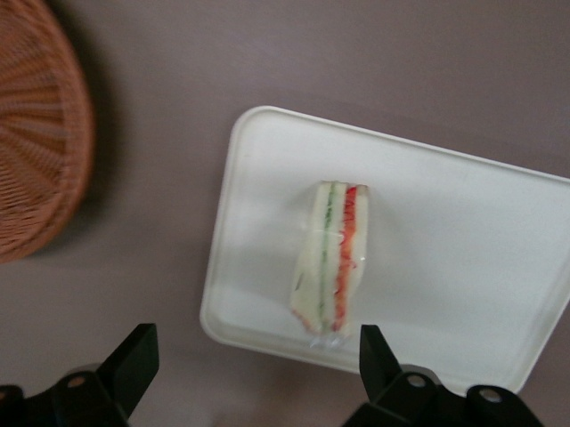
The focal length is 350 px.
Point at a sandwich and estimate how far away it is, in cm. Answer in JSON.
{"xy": [331, 258], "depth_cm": 29.6}
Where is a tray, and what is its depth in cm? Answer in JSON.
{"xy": [463, 221], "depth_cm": 35.2}
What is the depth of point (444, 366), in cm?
40.3
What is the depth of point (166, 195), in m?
0.360
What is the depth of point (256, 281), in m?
0.382
